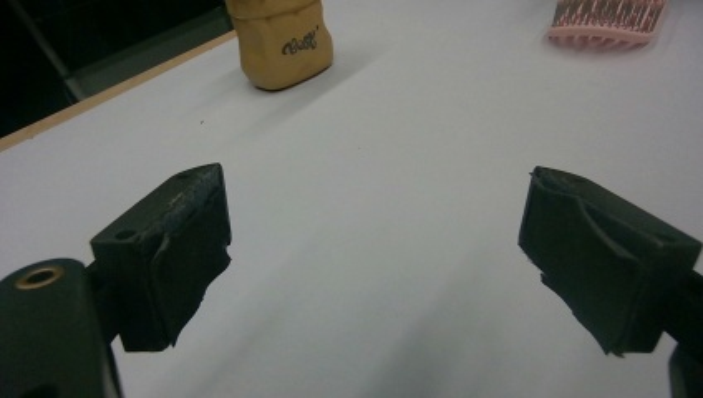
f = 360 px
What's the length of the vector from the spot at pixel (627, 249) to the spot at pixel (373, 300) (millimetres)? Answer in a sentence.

The distance separating the spot at pixel (627, 249) and the spot at pixel (373, 300) is roughly 102 mm.

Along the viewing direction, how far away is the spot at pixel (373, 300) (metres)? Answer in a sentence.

The spot at pixel (373, 300) lies at roughly 0.15 m from the camera.

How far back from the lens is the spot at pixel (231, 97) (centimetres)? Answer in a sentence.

The distance between the lens and the spot at pixel (231, 97) is 32 cm.

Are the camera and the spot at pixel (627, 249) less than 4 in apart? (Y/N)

Y.

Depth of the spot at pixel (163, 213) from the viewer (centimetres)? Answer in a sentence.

In camera coordinates, the spot at pixel (163, 213) has a depth of 7 cm.

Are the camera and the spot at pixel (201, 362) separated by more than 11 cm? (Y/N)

Y.

